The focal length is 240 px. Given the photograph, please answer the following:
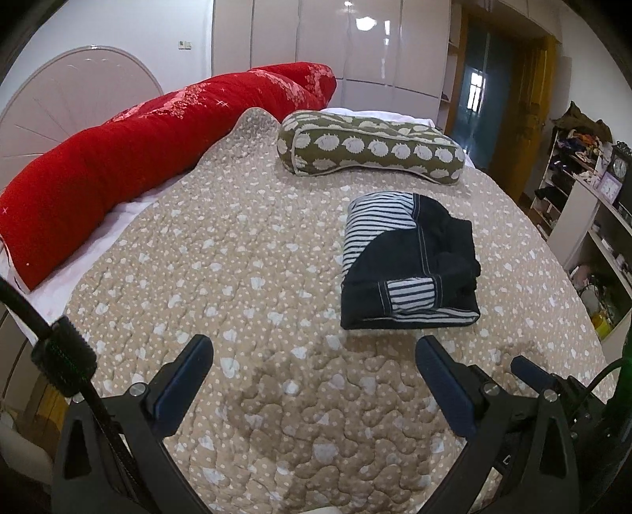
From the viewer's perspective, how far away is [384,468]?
4.93 inches

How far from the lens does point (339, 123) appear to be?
1.336 ft

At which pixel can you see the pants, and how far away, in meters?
(407, 262), 0.213 meters

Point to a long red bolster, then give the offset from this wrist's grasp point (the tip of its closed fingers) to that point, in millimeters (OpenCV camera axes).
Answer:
(138, 157), offset (-326, -236, 199)

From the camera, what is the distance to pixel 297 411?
0.16m

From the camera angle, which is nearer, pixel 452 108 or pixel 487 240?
pixel 487 240

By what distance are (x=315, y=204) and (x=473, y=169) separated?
1.956 feet

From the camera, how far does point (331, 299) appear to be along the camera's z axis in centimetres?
23.1

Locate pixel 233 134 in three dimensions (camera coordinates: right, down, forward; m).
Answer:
(-0.200, -0.325, 0.514)

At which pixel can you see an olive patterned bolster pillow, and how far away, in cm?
(367,148), 41.4 cm

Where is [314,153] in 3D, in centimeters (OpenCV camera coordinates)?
(0.1, -20.5, 40.9)

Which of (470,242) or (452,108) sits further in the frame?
(452,108)

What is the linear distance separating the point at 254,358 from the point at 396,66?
223.2cm

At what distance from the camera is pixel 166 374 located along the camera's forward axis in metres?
0.07

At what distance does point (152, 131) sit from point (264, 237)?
0.34m

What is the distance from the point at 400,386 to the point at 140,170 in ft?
1.70

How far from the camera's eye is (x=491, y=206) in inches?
16.30

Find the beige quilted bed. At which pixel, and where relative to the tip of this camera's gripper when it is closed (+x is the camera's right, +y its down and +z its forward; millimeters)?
[236,276], offset (-82, -24, 120)

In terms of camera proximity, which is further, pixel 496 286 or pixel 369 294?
pixel 496 286

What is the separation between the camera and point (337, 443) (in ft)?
0.46

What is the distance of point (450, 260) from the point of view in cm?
20.8
